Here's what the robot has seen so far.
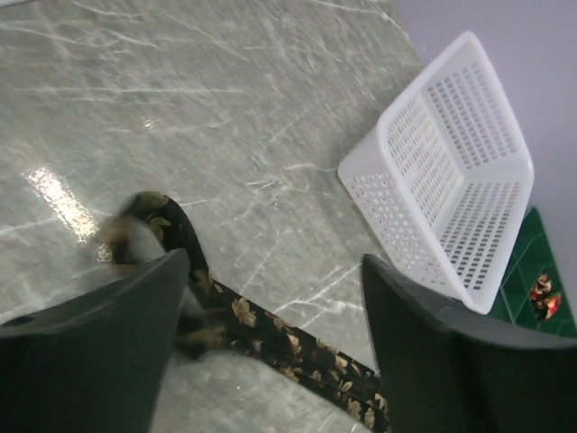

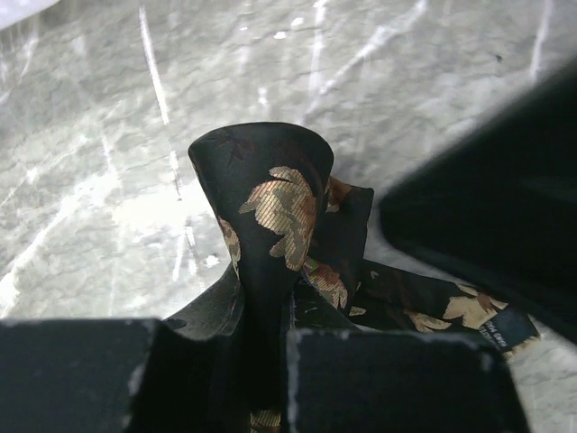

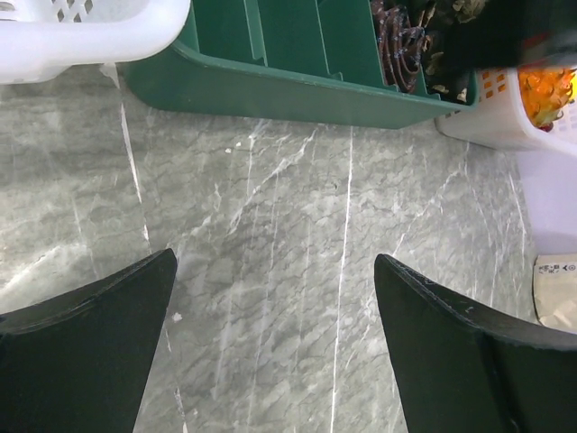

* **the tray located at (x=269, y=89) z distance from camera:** 21.0cm.
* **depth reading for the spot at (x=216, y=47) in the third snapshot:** 23.0cm.
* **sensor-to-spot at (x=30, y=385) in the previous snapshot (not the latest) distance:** 3.1cm.
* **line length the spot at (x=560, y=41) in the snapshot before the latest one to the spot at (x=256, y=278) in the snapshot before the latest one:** 18.6cm.
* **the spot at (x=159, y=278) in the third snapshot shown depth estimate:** 13.2cm.
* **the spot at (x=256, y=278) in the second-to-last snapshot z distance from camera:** 9.5cm.
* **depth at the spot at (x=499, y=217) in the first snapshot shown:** 51.9cm.
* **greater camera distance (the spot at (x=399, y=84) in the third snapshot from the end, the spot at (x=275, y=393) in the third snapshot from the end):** The spot at (x=399, y=84) in the third snapshot from the end.
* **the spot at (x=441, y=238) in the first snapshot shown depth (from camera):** 53.1cm.
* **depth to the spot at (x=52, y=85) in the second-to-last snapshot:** 19.1cm.
